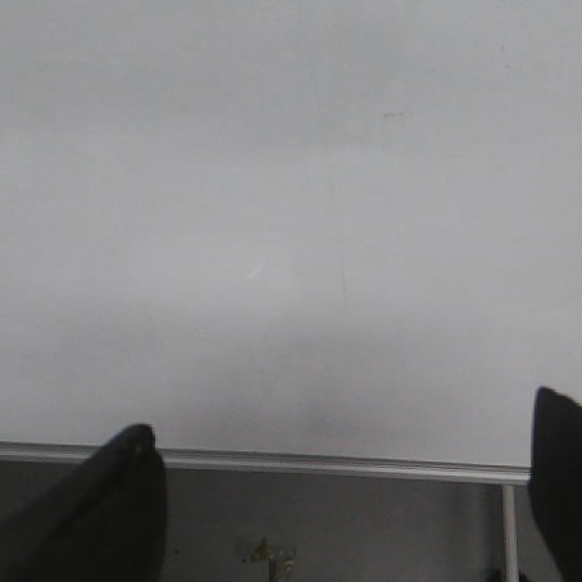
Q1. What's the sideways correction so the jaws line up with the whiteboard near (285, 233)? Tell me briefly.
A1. Just about 3.3 cm to the left.

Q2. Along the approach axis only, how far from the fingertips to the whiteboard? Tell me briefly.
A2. 21.7 cm forward.

